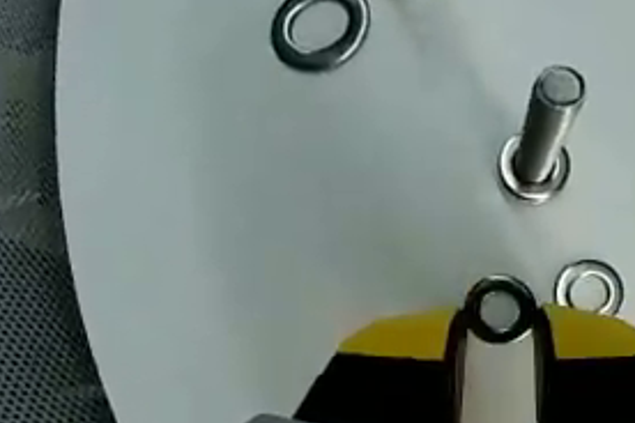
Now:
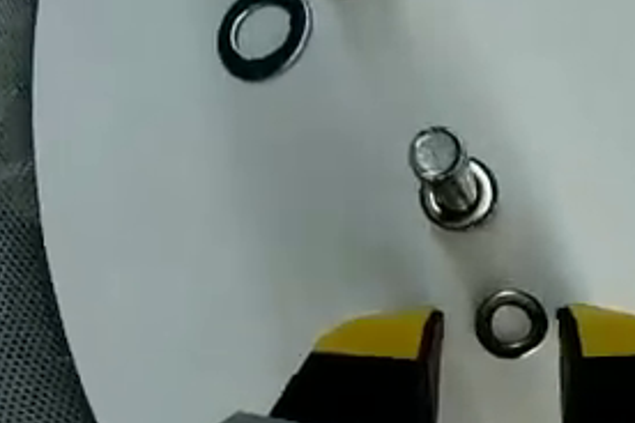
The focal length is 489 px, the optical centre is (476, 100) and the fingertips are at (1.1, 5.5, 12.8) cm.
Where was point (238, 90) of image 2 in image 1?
[292, 82]
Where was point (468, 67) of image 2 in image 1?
[522, 61]
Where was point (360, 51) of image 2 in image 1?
[418, 45]
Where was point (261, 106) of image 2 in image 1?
[314, 99]
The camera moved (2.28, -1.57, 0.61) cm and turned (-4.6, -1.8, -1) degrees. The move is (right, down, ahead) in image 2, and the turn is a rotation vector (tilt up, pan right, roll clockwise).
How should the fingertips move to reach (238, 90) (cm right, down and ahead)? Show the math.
Same point in image 1: (292, 82)
Lens distortion: too large to triangulate
Depth by eye ~ 14.6 cm
Right of the camera ~ -7.8 cm
Down from the camera ~ -0.3 cm
Offset = (right, down, depth) - fingertips = (-7.8, -0.3, 14.6) - (1.1, 5.5, 12.8) = (-8.9, -5.8, 1.8) cm
Between the fingers? no
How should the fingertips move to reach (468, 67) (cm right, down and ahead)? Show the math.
Same point in image 1: (522, 61)
Lens distortion: small
With the camera's turn undone = (522, 61) rotated by (4.6, 1.8, 1) degrees = (539, 22)
Parallax in x = 539 - 468 = 71 px
Pixels from centre = 539 - 476 = 63 px
Depth = (focal length * move right - pixels from centre * move ahead) / parallax = (489 * 2.28 - 63 * 0.61) / 71 = (1114.92 - 38.43) / 71 = 1076.49 / 71 = 15.2 cm
Right of the camera = (x - centre x) * depth / focal length = (468 - 476) * 15.2 / 489 = -0.2 cm
Down from the camera = (y - centre y) * depth / focal length = (67 - 100) * 15.2 / 489 = -1.0 cm
Offset = (right, down, depth) - fingertips = (-0.2, -1.0, 15.2) - (1.1, 5.5, 12.8) = (-1.3, -6.5, 2.4) cm
Between the fingers? no
